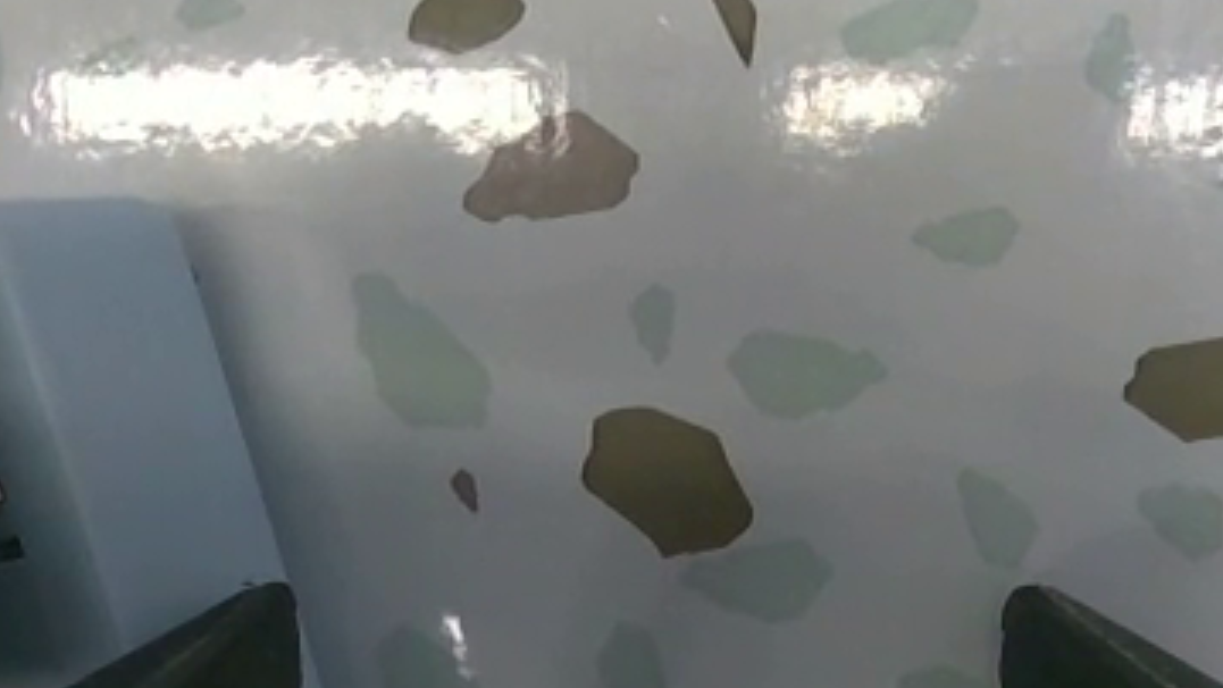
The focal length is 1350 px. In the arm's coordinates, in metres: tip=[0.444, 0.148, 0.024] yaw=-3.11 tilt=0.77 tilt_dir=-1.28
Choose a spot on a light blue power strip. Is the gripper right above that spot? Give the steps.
Light blue power strip: pixel (28, 345)
Going straight down, the gripper lands at: (670, 594)
Offset right in the picture ≈ -0.059 m
Offset up in the picture ≈ 0.032 m
Picture right, in the arm's axes = (cos(yaw), sin(yaw)) = (cos(-3.11), sin(-3.11)) = (-1.000, -0.032)
Picture up, in the arm's axes = (-sin(yaw), cos(yaw)) = (0.032, -1.000)
Move = offset right × picture right + offset up × picture up = -0.059 × (-1.000, -0.032) + 0.032 × (0.032, -1.000) = (0.060, -0.030) m
New position = tip + move = (0.444, 0.148) + (0.060, -0.030) = (0.504, 0.118) m
Length of the move = √(0.060² + (-0.030)²) = 0.067 m
Lined up (within 0.02 m)? 0.067 ≥ 0.02, so no
